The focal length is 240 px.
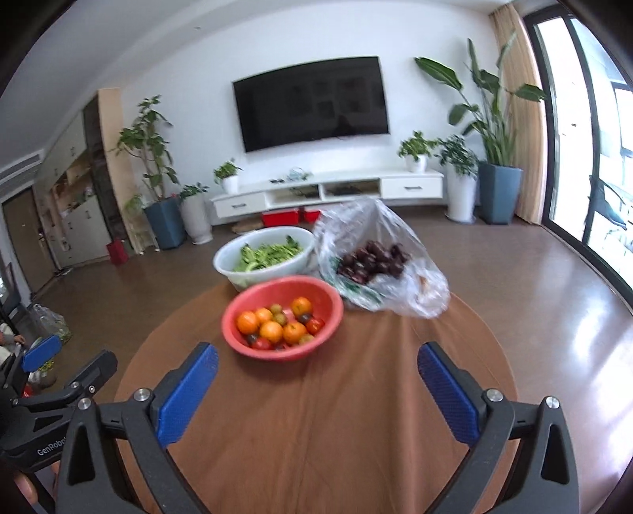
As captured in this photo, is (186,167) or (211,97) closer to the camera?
(211,97)

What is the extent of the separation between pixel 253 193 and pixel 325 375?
196.3 cm

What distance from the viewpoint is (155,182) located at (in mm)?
1957

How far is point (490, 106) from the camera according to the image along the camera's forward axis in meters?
1.314

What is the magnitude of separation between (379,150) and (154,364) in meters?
2.247

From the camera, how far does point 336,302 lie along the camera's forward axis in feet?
1.238

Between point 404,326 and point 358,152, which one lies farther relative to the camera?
point 358,152

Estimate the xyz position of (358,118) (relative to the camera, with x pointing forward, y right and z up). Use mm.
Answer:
(1777, 356, 1363)

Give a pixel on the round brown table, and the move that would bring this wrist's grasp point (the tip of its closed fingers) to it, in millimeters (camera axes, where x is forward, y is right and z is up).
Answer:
(336, 414), offset (139, 22, -141)

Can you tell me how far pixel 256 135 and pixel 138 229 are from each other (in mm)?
1837

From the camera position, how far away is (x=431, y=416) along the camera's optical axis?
0.238m

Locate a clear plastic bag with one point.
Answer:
(398, 254)

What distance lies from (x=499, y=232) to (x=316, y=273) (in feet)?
6.471

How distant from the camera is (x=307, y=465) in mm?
212

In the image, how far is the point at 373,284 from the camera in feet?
1.395

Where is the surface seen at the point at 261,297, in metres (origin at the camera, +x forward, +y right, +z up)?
(0.446, -0.105, -0.044)

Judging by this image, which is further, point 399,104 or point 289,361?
point 399,104

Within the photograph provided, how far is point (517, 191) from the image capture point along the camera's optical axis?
1.499 metres

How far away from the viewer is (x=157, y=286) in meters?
1.686
